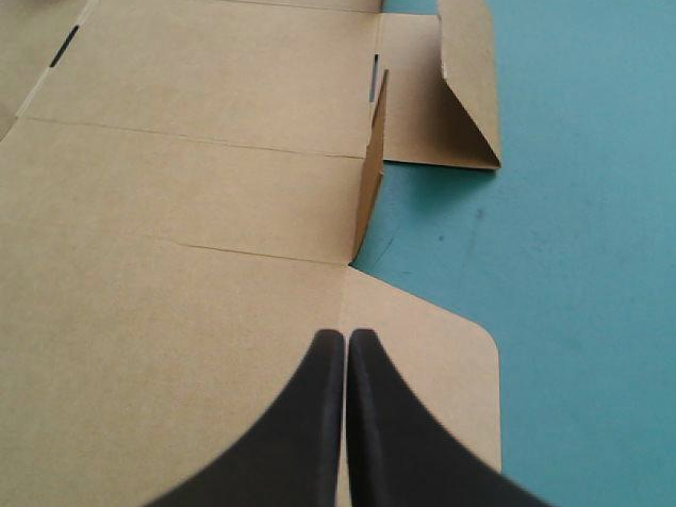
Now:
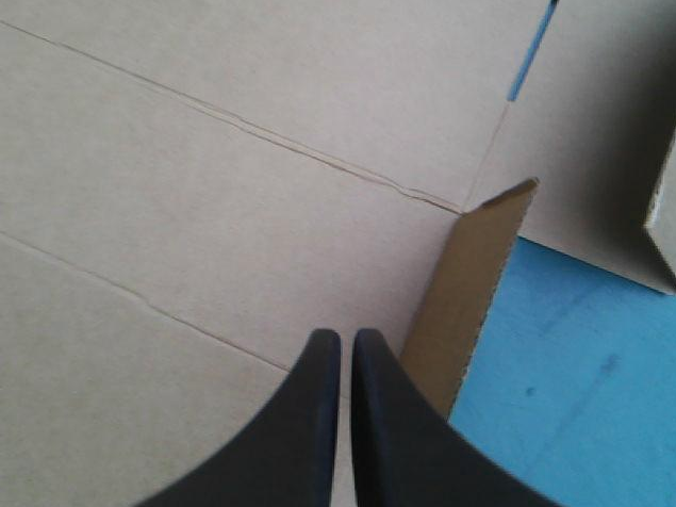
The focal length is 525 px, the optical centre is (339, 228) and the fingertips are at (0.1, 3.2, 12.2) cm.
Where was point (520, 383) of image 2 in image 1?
[433, 236]
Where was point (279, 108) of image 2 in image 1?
[236, 130]
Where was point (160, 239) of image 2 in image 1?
[176, 207]
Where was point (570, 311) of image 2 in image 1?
[445, 193]
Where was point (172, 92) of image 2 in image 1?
[164, 134]
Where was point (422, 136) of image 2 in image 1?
[329, 127]
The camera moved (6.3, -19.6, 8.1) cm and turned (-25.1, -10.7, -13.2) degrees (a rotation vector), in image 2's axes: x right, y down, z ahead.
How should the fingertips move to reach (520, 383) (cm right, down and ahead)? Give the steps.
Same point in image 1: (433, 236)
Lens distortion: small
Without the rotation = (433, 236) rotated by (25.1, 10.7, 13.2) degrees = (577, 25)
Disparity in y = 25 - 383 = -358 px
Pixels from centre = 25 - 228 = -203 px
Depth = (focal length * move down - pixels from centre * move ahead) / disparity = (525 * (-19.6) - (-203) * 8.1) / (-358) = (-10290 - (-1644.3)) / (-358) = -8645.7 / (-358) = 24.2 cm
Right of the camera = (x - centre x) * depth / focal length = (520 - 339) * 24.2 / 525 = 8.3 cm
Down from the camera = (y - centre y) * depth / focal length = (383 - 228) * 24.2 / 525 = 7.1 cm
Offset = (right, down, depth) - fingertips = (8.3, 7.1, 24.2) - (0.1, 3.2, 12.2) = (8.2, 3.9, 12.0) cm
Would the fingertips close on that exact spot? no
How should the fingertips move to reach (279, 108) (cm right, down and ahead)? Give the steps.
Same point in image 1: (236, 130)
Lens distortion: small
Without the rotation = (236, 130) rotated by (25.1, 10.7, 13.2) degrees = (385, -158)
Disparity in y = -158 - 108 = -266 px
Pixels from centre = -158 - 228 = -386 px
Depth = (focal length * move down - pixels from centre * move ahead) / disparity = (525 * (-19.6) - (-386) * 8.1) / (-266) = (-10290 - (-3126.6)) / (-266) = -7163.4 / (-266) = 26.9 cm
Right of the camera = (x - centre x) * depth / focal length = (279 - 339) * 26.9 / 525 = -3.1 cm
Down from the camera = (y - centre y) * depth / focal length = (108 - 228) * 26.9 / 525 = -6.1 cm
Offset = (right, down, depth) - fingertips = (-3.1, -6.1, 26.9) - (0.1, 3.2, 12.2) = (-3.2, -9.3, 14.7) cm
Would the fingertips close on that exact spot? no
